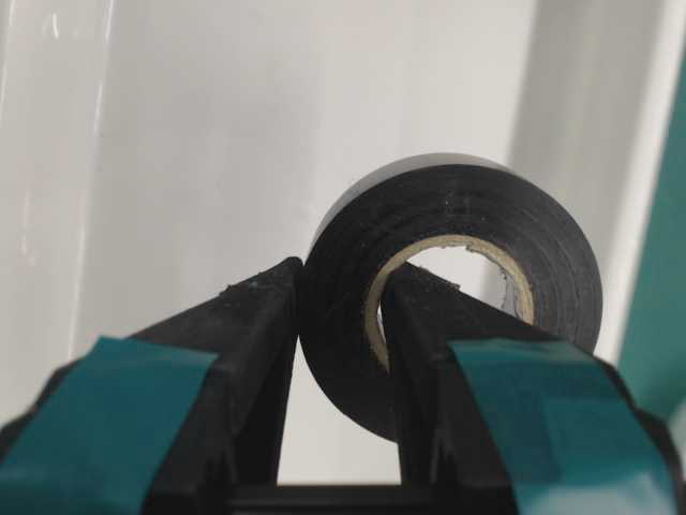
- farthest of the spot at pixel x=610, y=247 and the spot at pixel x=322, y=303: The spot at pixel x=610, y=247
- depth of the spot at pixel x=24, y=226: 245 millimetres
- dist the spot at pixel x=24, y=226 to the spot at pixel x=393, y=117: 141 millimetres
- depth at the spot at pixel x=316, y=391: 271 millimetres
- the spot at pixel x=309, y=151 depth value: 261 millimetres
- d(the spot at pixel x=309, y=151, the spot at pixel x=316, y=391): 94 millimetres
